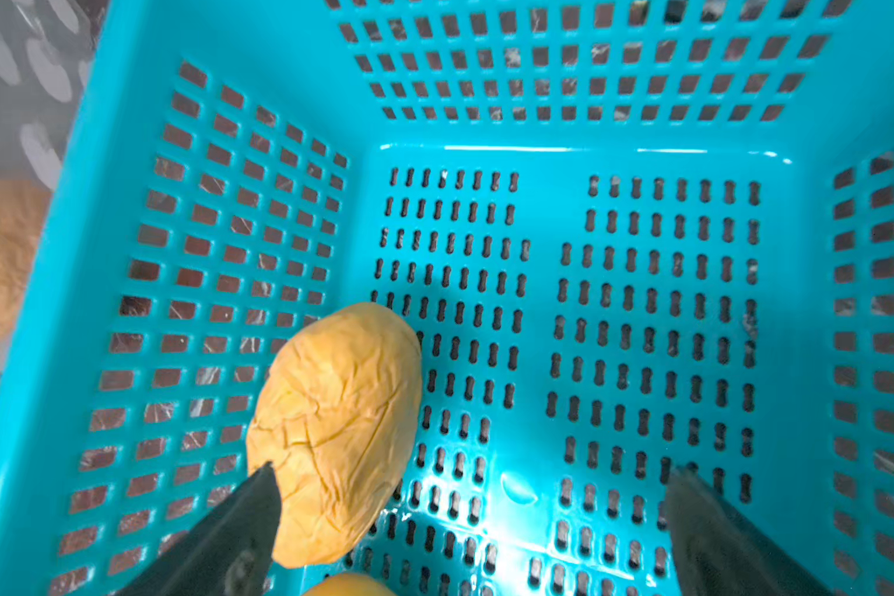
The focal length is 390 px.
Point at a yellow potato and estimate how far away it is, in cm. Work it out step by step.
Location: (333, 429)
Edges: (254, 411), (407, 460)
Size in pixels = √((407 − 254)² + (460 − 411)²) = 161 px
Physical size ≈ 5.8 cm
Depth = focal length × physical size / size in pixels = 390 × 5.8 / 161 = 14.0 cm
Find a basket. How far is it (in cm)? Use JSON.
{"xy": [659, 152], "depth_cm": 17.2}
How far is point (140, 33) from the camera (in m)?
0.12
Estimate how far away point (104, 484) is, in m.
0.12
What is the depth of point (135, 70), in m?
0.12
